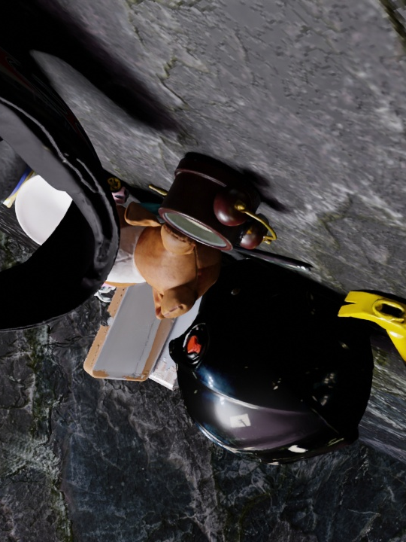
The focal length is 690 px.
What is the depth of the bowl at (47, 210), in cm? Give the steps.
Edges: (64, 191), (32, 240)
Real span: about 8.1 cm
Apparent span = sqrt((64 - 32)^2 + (240 - 191)^2) = 59 px
Distance = focal length * real span / apparent span = 690 * 8.1 / 59 = 94.7 cm
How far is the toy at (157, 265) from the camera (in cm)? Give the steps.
Edges: (117, 207), (220, 269)
Real span: about 14.3 cm
Apparent span = sqrt((220 - 117)^2 + (269 - 207)^2) = 120 px
Distance = focal length * real span / apparent span = 690 * 14.3 / 120 = 82.2 cm
